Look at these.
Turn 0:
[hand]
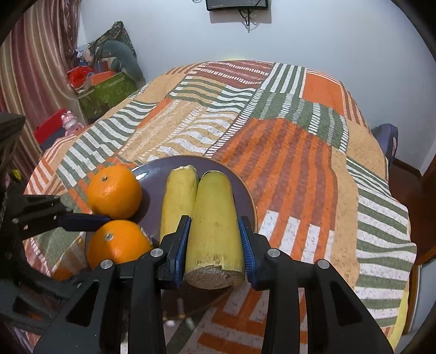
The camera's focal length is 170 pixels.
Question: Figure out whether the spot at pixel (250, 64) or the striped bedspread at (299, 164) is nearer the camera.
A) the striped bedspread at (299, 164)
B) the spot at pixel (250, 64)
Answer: A

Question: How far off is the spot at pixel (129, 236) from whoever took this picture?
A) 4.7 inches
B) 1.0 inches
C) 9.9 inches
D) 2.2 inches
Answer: A

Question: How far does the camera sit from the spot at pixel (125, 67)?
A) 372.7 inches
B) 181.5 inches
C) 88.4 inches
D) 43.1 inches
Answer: D

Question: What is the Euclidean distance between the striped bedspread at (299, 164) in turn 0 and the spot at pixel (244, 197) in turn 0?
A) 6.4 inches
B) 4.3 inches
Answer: B

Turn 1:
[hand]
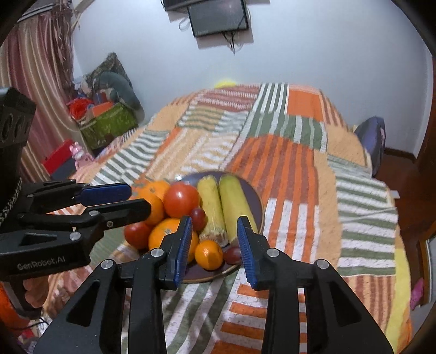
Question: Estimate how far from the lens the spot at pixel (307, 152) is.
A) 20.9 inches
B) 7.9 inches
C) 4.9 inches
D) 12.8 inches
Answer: D

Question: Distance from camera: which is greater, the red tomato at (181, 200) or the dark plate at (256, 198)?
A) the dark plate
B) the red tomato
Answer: A

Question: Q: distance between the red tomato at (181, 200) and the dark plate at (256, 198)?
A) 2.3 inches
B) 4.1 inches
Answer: B

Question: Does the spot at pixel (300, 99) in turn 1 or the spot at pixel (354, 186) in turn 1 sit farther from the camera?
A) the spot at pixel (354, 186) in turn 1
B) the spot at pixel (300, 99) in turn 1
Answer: B

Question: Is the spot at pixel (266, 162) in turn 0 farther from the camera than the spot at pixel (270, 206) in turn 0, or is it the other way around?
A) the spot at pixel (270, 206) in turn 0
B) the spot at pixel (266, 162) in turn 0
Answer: B

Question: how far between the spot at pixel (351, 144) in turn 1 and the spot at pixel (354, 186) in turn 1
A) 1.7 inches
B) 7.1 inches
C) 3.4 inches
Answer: B

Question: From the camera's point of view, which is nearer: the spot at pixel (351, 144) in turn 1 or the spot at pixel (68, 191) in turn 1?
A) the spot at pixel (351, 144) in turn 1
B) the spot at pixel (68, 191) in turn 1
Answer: B

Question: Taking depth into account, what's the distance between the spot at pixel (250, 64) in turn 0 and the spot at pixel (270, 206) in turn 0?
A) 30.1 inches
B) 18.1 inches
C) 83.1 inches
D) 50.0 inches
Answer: B

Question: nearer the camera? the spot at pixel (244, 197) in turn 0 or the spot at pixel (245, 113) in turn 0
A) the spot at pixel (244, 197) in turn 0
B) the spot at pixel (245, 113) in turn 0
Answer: A

